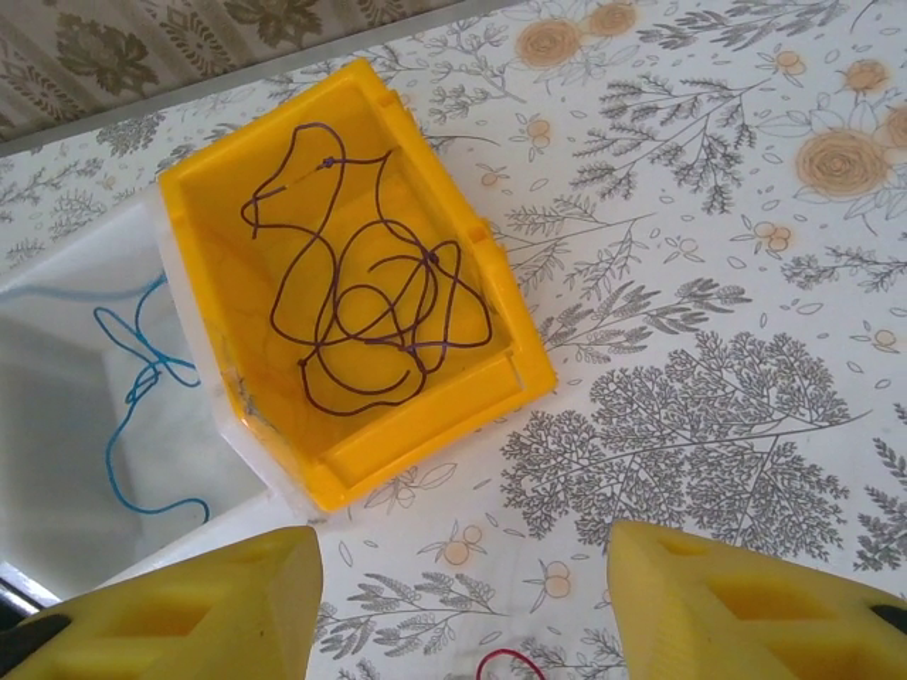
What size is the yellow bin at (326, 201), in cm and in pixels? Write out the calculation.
Real size ≈ 17.9 cm
Edges: (252, 124), (434, 449)
Size in the image = √((434 − 252)² + (449 − 124)²) = 372 px
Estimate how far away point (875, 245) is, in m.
0.258
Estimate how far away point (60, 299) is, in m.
0.291
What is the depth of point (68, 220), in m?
0.395
